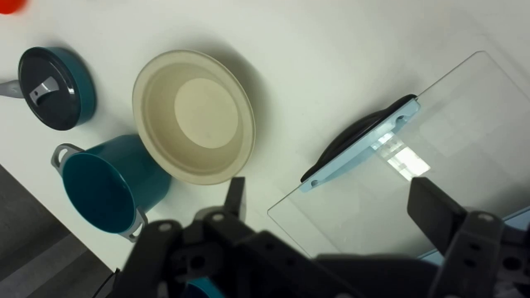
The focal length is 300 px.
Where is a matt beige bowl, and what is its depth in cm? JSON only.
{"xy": [193, 117], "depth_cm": 37.7}
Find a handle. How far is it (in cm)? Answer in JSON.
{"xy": [140, 218], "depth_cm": 36.6}
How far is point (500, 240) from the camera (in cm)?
9.8
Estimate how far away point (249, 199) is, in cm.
39.6
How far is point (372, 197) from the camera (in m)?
0.338
